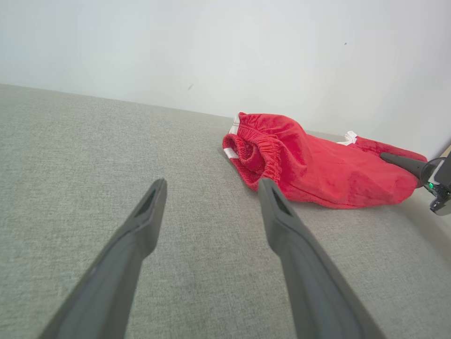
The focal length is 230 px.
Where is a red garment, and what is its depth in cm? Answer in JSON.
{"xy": [328, 173], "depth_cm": 24.9}
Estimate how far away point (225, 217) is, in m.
0.197
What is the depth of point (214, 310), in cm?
13.9
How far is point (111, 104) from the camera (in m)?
0.331
